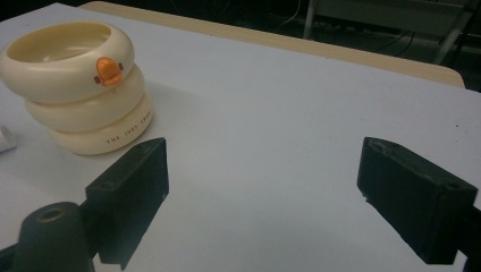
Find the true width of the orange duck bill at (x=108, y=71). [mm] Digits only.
16
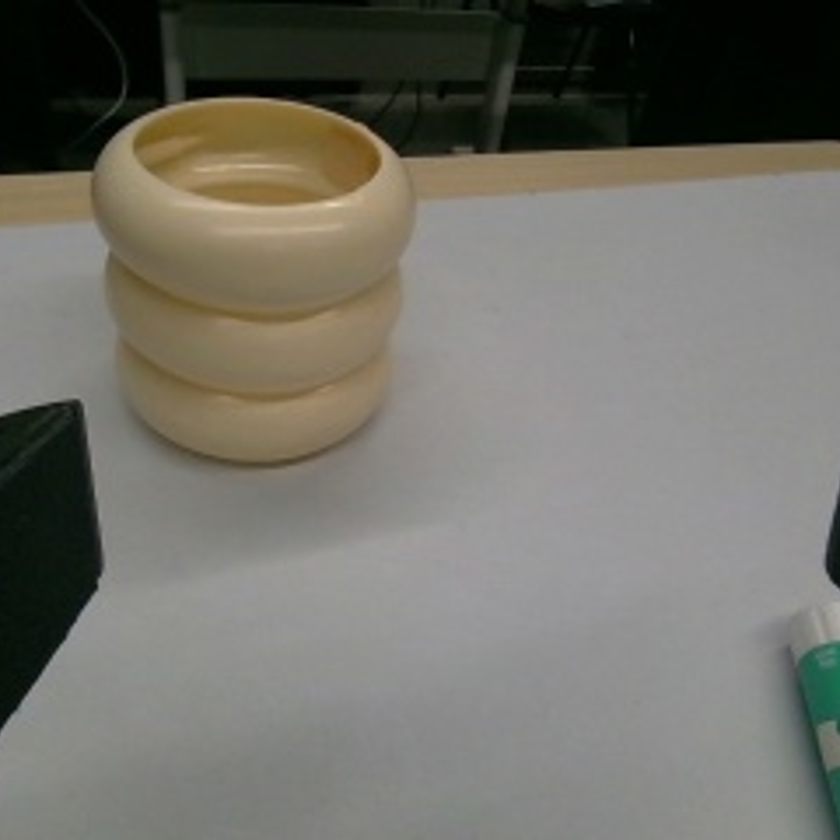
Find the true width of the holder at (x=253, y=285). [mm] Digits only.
94
